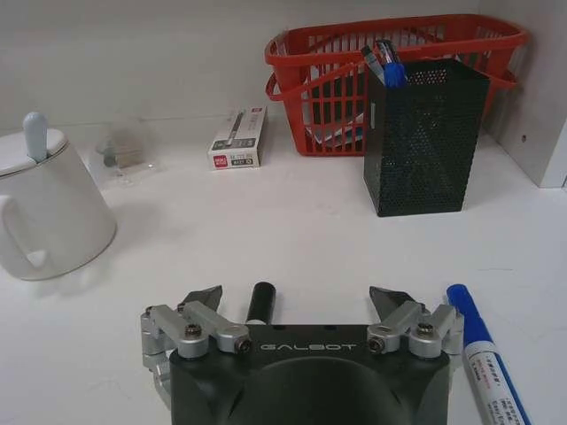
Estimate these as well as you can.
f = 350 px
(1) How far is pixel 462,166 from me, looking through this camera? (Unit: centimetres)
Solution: ~27.0 cm
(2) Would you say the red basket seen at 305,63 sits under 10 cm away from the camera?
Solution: no
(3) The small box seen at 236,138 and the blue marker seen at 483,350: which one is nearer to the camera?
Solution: the blue marker
